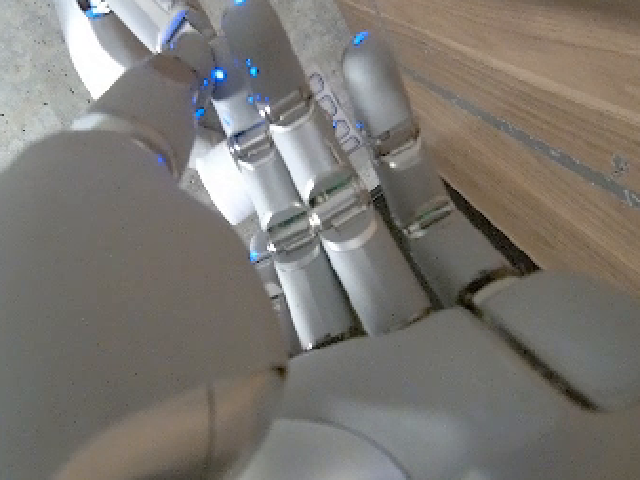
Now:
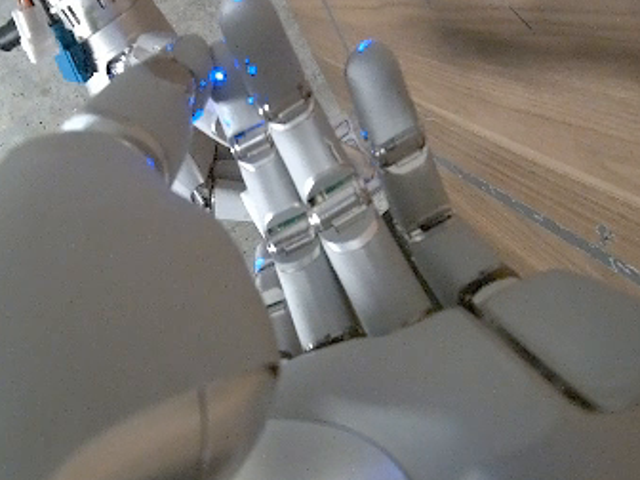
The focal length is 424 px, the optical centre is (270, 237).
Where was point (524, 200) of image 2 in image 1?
[542, 137]
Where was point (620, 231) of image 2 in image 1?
[634, 160]
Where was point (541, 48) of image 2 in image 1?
out of view
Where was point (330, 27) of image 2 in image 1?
out of view
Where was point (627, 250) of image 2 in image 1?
out of view
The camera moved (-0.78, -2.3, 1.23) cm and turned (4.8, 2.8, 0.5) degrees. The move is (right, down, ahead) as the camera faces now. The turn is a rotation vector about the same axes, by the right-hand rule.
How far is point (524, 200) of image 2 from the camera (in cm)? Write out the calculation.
Same point in image 1: (542, 137)
Lens distortion: small, but non-square pixels can throw off triangulation
Depth ≈ 41.1 cm
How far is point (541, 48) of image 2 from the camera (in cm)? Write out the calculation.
Same point in image 1: out of view, so can't triangulate
Depth ≈ 27.3 cm
